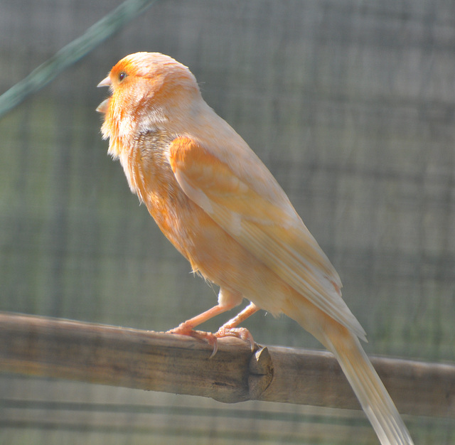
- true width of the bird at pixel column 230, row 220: 49 millimetres
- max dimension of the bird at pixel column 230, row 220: 129 millimetres
